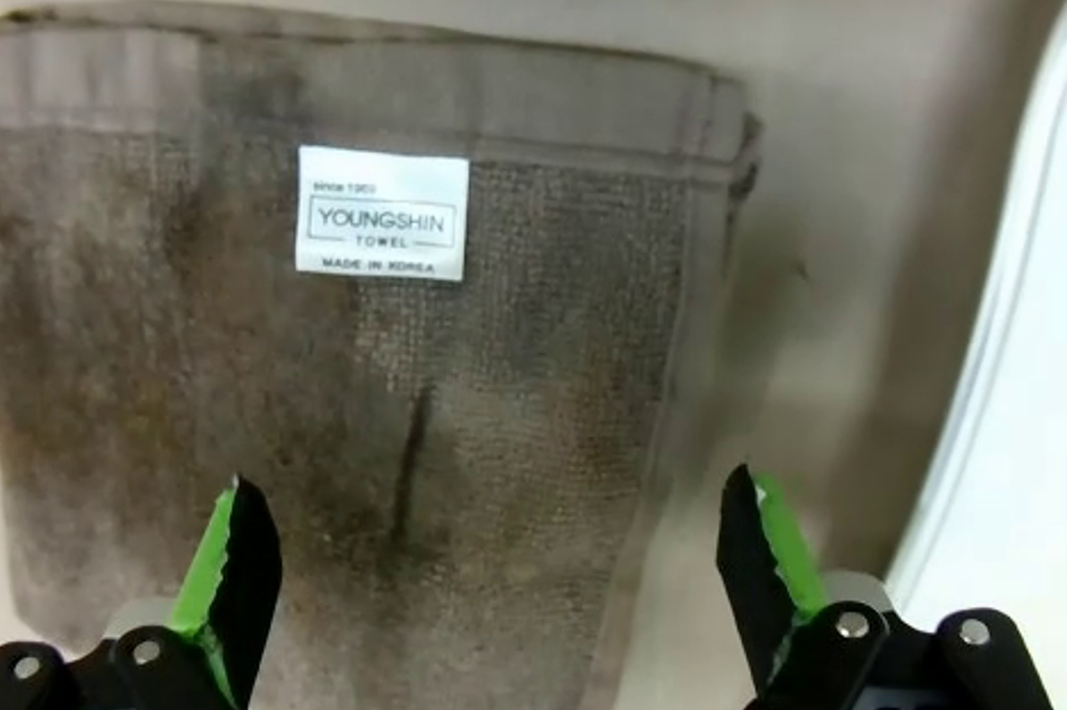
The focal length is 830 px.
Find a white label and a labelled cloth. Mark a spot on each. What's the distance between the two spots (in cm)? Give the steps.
White label: pixel (376, 212), depth ≈ 14.8 cm
Labelled cloth: pixel (456, 449), depth ≈ 16.0 cm
Gap in the image plane ≈ 4.8 cm
Depth gap = 16.0 - 14.8 = 1.2 cm
Total distance = √(gap in the image plane² + depth gap²) = √(4.8² + 1.2²) = 4.9 cm
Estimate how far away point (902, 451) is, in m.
0.156
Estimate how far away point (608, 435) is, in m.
0.154
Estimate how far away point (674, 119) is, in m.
0.135
